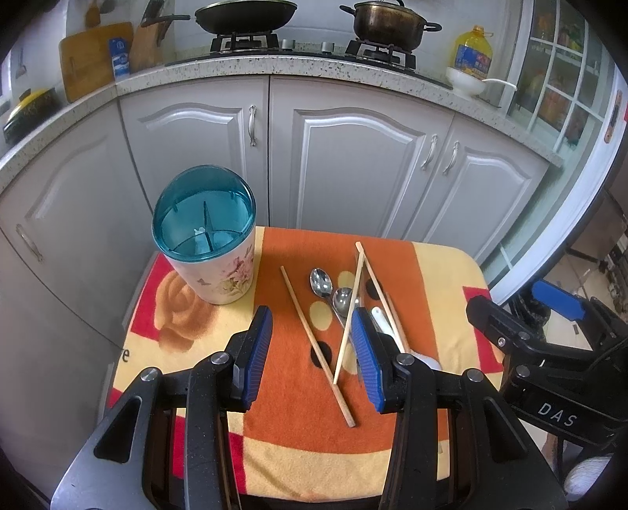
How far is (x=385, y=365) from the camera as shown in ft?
0.256

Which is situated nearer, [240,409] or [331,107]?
[240,409]

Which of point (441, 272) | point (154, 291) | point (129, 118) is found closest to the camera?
point (154, 291)

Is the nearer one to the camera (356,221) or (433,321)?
(433,321)

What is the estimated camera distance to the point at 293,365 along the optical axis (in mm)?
268

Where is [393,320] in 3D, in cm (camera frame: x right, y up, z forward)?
(11.1, -8.5, 30.5)

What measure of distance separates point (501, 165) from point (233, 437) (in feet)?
2.817

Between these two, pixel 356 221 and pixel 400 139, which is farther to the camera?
pixel 356 221

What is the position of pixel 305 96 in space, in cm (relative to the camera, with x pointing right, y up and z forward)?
(-1.1, 35.6, 45.4)

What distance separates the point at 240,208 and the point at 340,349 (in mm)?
208

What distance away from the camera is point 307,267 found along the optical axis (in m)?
0.361

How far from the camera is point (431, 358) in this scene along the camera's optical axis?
0.278 m

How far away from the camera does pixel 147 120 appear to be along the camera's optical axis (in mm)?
471

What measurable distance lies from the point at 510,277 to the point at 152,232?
106.7cm

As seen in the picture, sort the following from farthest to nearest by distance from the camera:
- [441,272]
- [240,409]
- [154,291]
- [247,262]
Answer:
[441,272], [154,291], [247,262], [240,409]

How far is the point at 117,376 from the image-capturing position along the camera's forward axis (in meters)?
0.216

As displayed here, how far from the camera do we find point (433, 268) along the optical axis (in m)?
0.383

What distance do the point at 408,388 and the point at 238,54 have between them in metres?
0.669

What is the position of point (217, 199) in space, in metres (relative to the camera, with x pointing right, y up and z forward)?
(-0.119, 0.073, 0.288)

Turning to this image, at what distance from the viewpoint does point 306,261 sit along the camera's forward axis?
36.8 centimetres

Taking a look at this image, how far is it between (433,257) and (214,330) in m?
0.377

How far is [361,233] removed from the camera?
2.564ft

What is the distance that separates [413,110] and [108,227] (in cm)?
86.5
